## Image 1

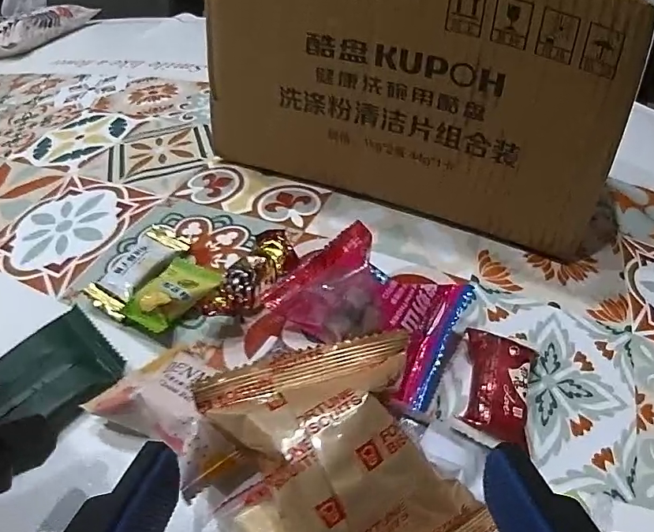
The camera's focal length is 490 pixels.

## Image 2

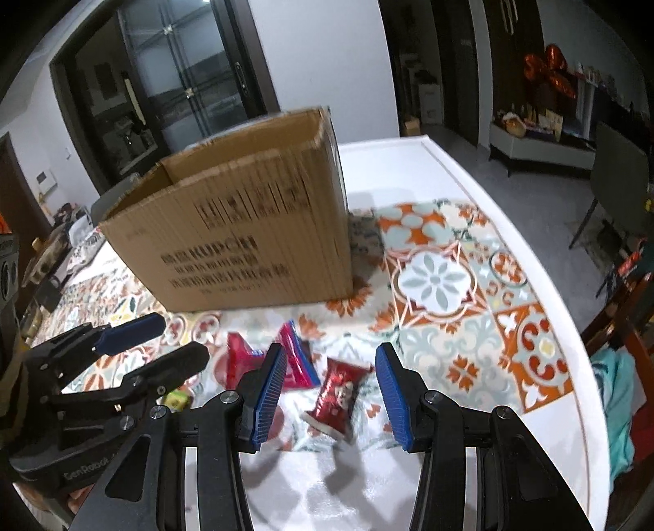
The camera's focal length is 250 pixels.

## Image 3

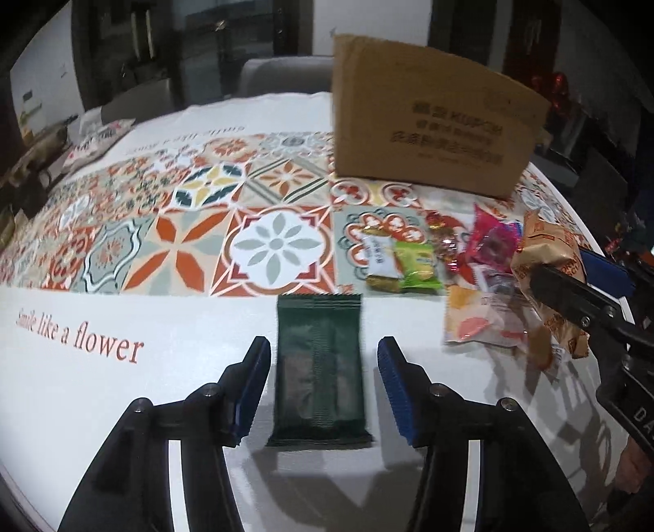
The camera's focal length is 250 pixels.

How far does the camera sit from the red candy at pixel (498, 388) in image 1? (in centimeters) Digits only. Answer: 16.3
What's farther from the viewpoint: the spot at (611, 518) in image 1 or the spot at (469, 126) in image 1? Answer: spot at (469, 126) in image 1
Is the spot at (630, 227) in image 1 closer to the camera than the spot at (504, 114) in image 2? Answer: Yes
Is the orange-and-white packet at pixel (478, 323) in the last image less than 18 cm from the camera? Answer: Yes
